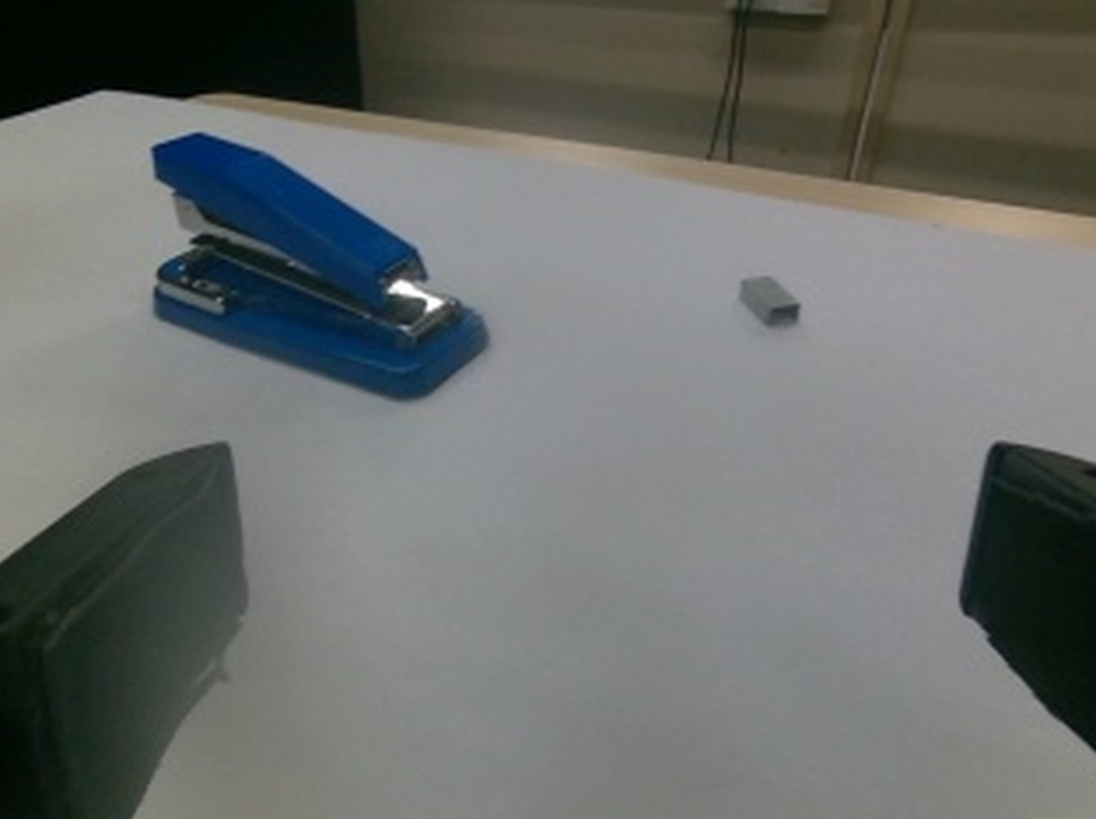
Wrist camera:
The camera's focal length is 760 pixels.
**Question:** To make the small bright metal staple block at pixel (765, 299) bump the blue stapler by a sideways shove, should the shove go leftward or rightward, as the camera sees it?
**Answer:** Leftward.

**Question:** Excluding the object nearer the left edge of the view, which one remains, the blue stapler or the small bright metal staple block at pixel (765, 299)?
**Answer:** The small bright metal staple block.

